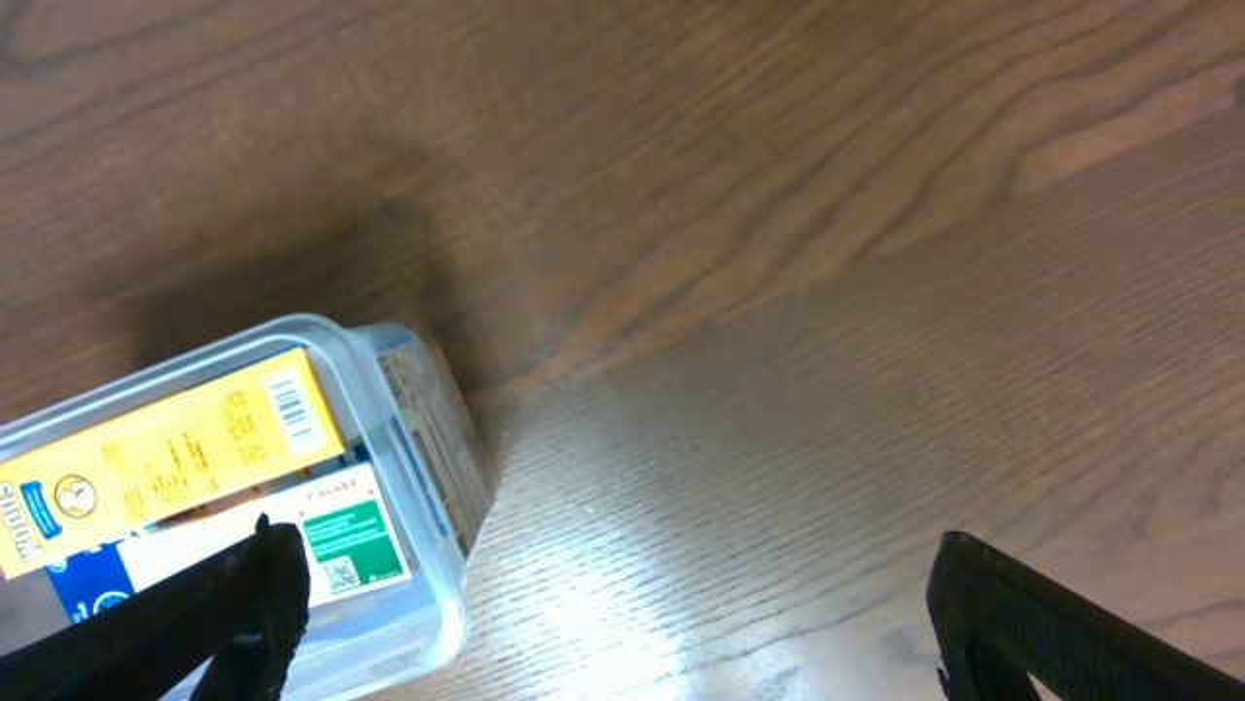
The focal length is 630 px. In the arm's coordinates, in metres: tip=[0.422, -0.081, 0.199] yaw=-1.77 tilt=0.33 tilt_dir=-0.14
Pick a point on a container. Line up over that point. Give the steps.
Container: at (386, 633)
Spot straight below the gripper: (627, 377)
Gap right in the image ≈ -0.097 m
Gap up in the image ≈ -0.098 m
Image right, in the arm's axes = (cos(yaw), sin(yaw)) = (cos(-1.77), sin(-1.77)) = (-0.198, -0.980)
Image up, in the arm's axes = (-sin(yaw), cos(yaw)) = (0.980, -0.198)
Move = gap right × image right + gap up × image up = -0.097 × (-0.198, -0.980) + (-0.098) × (0.980, -0.198) = (-0.077, 0.114) m
Goal = tip + move = (0.422, -0.081) + (-0.077, 0.114) = (0.345, 0.033) m
Length of the move = √((-0.077)² + 0.114²) = 0.138 m
Lined up before the move (within 0.02 m)? 0.138 ≥ 0.02, so no
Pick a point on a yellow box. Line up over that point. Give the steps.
Yellow box: at (240, 429)
Spot straight below the gripper: (627, 377)
Gap right in the image ≈ -0.134 m
Gap up in the image ≈ -0.007 m
Image right, in the arm's axes = (cos(yaw), sin(yaw)) = (cos(-1.77), sin(-1.77)) = (-0.198, -0.980)
Image up, in the arm's axes = (-sin(yaw), cos(yaw)) = (0.980, -0.198)
Move = gap right × image right + gap up × image up = -0.134 × (-0.198, -0.980) + (-0.007) × (0.980, -0.198) = (0.020, 0.133) m
Goal = tip + move = (0.422, -0.081) + (0.020, 0.133) = (0.442, 0.052) m
Length of the move = √(0.020² + 0.133²) = 0.134 m
Lined up before the move (within 0.02 m)? 0.134 ≥ 0.02, so no
